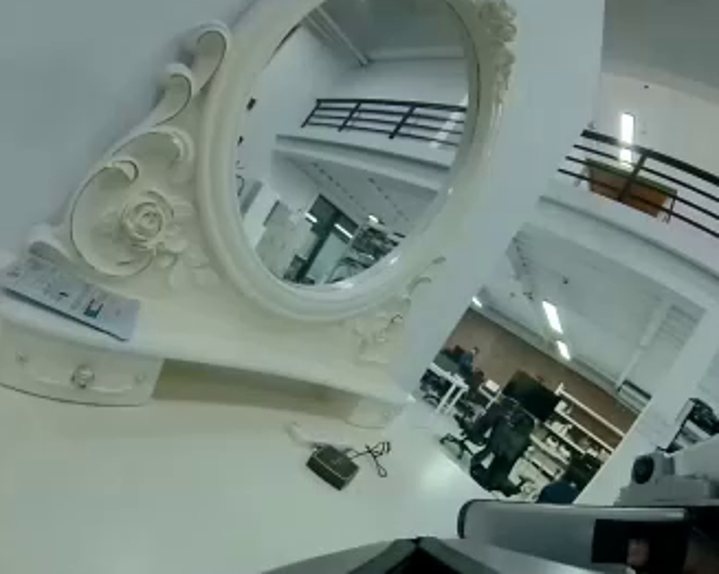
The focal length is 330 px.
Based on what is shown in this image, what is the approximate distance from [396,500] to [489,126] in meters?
0.76

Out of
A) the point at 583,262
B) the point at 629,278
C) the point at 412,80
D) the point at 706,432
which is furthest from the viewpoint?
the point at 412,80

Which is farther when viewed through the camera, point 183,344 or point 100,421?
point 183,344

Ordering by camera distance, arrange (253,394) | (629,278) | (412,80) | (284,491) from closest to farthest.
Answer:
(284,491), (253,394), (629,278), (412,80)

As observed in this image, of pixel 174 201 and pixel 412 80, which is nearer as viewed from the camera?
pixel 174 201

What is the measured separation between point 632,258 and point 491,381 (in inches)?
110.90

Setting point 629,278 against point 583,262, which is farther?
point 583,262

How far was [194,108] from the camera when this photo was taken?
380 mm

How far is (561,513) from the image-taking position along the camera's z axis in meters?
0.09

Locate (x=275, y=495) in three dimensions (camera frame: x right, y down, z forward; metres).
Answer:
(-0.103, 0.231, 0.326)

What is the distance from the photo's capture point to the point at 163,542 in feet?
0.66

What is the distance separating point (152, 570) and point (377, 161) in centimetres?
508.0

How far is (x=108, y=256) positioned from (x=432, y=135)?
194.90 inches

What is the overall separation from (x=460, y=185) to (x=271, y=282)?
0.47 meters

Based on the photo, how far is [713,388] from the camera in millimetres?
2169

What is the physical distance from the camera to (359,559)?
7.3 centimetres

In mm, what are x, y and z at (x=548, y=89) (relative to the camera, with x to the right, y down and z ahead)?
(458, -542, 768)

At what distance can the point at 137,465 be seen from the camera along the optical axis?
0.872ft

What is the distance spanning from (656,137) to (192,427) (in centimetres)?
512.0

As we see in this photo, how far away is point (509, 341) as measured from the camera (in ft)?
15.25

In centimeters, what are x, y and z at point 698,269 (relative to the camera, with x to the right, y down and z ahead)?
(257.5, -33.2, 188.6)

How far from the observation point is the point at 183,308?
1.520 feet

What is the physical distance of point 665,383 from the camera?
71.35 inches
